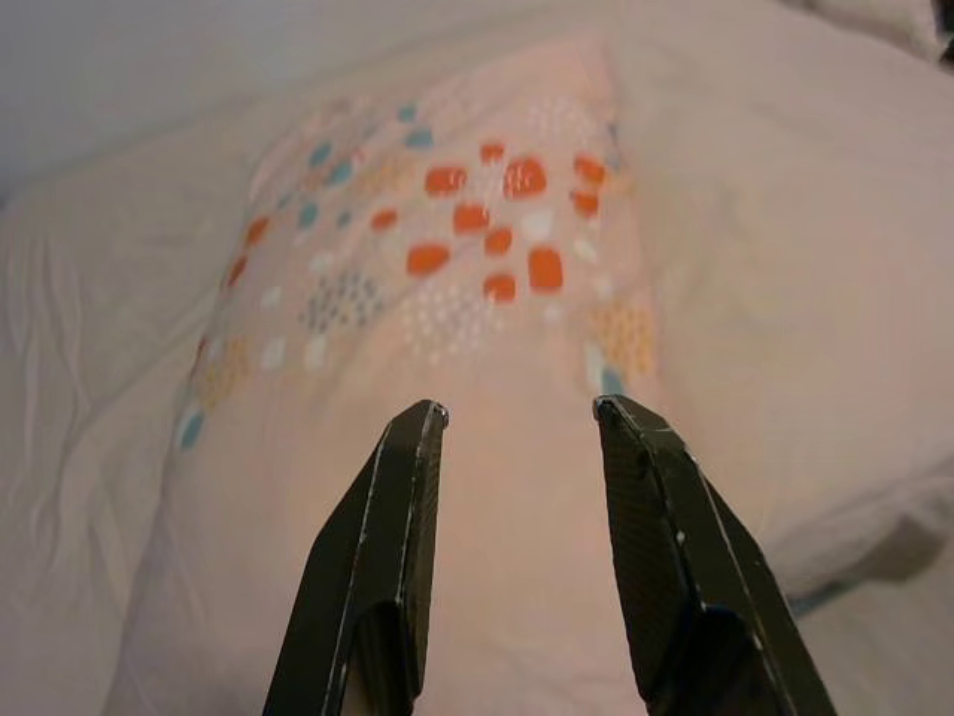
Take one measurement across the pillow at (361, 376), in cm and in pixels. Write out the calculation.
True size ≈ 33.1 cm
Edges: (191, 376), (656, 376)
Size in pixels = 656 - 191 = 465 px
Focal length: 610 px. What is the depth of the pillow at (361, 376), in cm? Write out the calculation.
Depth = focal length · true size / size in pixels = 610 · 33.1 / 465 = 43.4 cm
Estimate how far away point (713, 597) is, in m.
0.07
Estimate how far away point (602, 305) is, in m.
0.41
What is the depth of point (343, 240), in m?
0.45
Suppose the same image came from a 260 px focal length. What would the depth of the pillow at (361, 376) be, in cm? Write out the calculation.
Depth = focal length · true size / size in pixels = 260 · 33.1 / 465 = 18.5 cm
